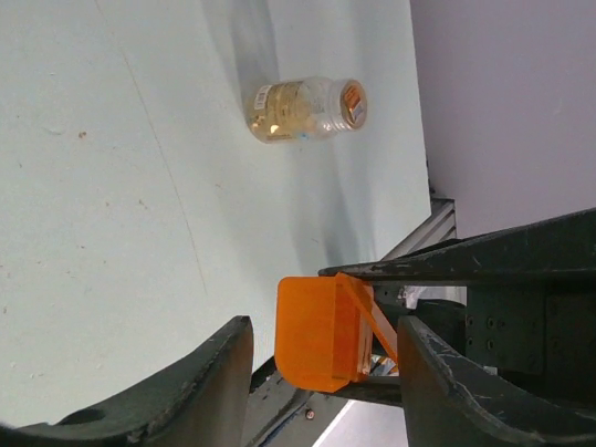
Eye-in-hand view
How much is the width of the vial at (312, 107)?
Answer:
4.6 cm.
longest dimension the vial at (312, 107)
Answer:
10.2 cm.
